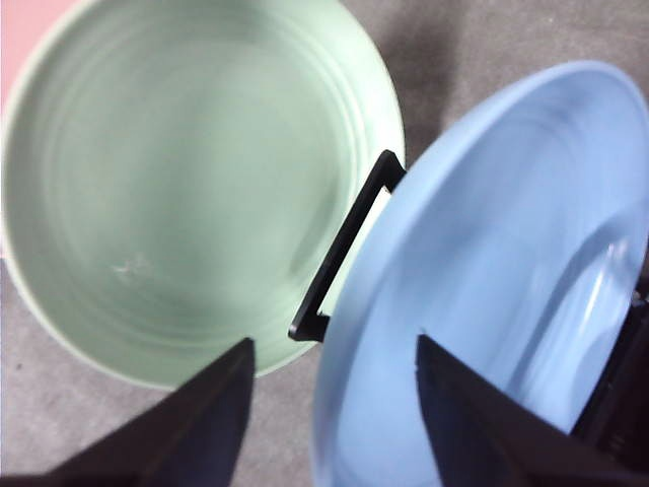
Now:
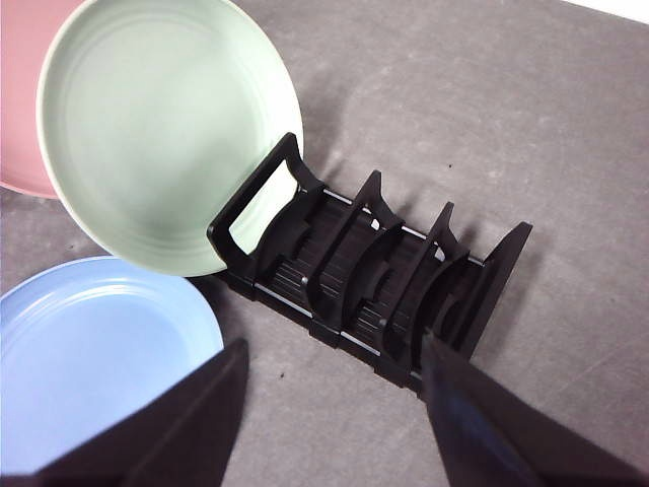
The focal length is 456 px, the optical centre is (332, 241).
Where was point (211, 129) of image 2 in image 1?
[271, 158]
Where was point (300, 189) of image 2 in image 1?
hidden
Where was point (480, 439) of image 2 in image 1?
on the gripper
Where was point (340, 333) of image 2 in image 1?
hidden
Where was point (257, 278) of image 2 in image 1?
hidden
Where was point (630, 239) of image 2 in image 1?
out of view
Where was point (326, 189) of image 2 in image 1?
hidden
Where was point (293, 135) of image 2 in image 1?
[391, 153]
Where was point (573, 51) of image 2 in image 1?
out of view
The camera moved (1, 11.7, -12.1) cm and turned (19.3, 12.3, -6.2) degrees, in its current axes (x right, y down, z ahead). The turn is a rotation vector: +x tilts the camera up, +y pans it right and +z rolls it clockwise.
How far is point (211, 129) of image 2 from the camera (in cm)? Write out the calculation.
In image 1: (271, 158)
Lens distortion: small
Without the rotation = (271, 158) rotated by (-19.3, -12.3, 6.2) degrees = (168, 301)
Parallax in y = 301 − 129 = 172 px
Pixels from centre = 301 − 241 = 60 px
Depth = (focal length × move down − pixels from centre × move ahead) / parallax = (456 × 11.7 − 60 × (-12.1)) / 172 = (5335.2 − (-726)) / 172 = 6061.2 / 172 = 35.2 cm
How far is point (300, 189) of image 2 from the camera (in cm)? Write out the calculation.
In image 1: hidden, so can't triangulate
Depth ≈ 38.8 cm
